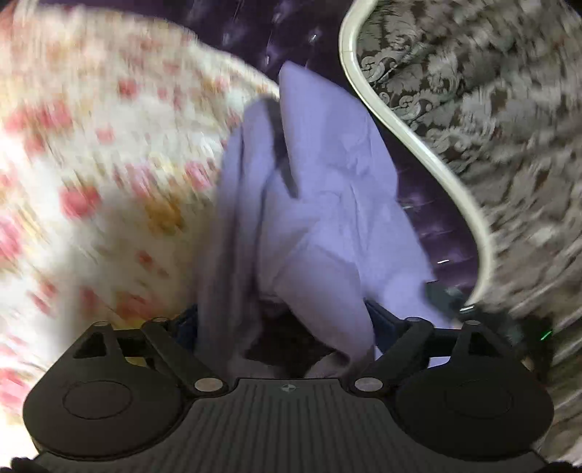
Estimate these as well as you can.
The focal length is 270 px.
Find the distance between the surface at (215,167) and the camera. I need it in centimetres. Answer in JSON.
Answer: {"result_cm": 20}
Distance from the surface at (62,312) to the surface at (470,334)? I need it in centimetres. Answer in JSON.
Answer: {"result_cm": 17}
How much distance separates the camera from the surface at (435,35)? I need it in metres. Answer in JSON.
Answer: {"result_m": 0.41}
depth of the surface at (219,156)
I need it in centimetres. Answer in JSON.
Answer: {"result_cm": 21}
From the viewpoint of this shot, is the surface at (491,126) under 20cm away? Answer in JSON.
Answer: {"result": false}
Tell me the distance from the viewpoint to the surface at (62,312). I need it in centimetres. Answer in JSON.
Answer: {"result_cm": 9}
